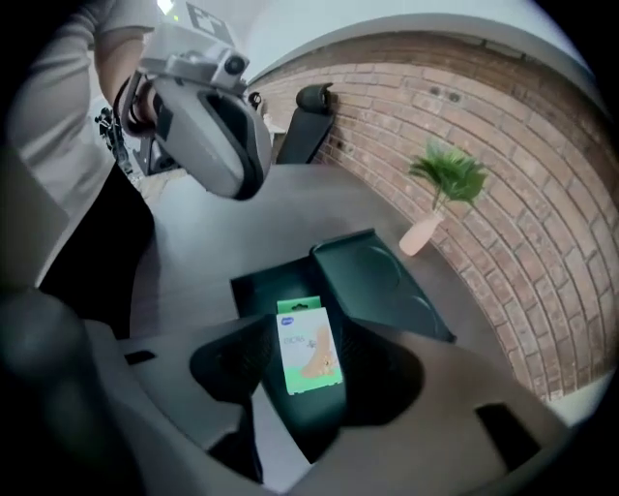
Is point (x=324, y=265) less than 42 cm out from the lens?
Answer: Yes
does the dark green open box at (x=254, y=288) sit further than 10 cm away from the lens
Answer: Yes
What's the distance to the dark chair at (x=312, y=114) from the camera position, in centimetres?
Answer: 67.5 cm
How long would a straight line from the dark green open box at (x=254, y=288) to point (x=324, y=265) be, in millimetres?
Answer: 122 mm
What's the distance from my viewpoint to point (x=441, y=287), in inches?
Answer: 12.7 in
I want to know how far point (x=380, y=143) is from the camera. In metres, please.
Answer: 0.517 m
